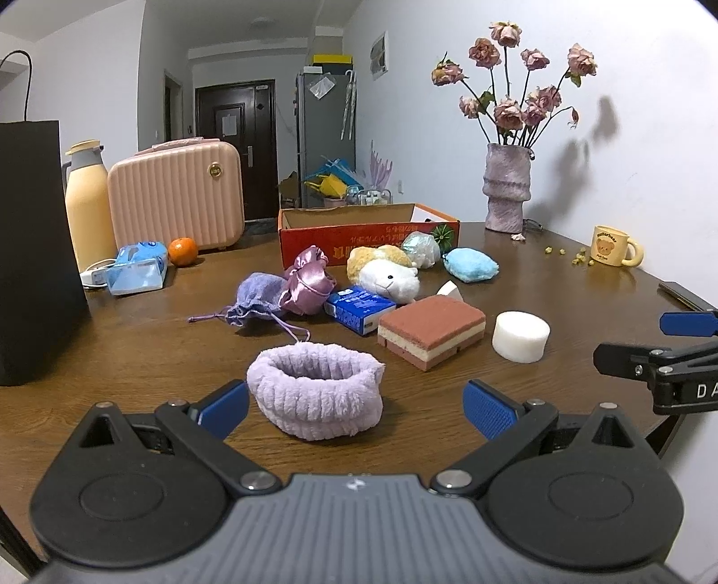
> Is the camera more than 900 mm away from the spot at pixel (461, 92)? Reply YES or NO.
YES
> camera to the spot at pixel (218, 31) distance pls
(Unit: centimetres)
285.8 cm
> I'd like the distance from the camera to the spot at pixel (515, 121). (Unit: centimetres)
58.7 cm
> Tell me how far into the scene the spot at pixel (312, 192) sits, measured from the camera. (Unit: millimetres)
3072 mm
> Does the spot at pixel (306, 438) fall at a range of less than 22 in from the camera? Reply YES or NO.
YES
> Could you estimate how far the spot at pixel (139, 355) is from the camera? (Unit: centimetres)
31.9 cm
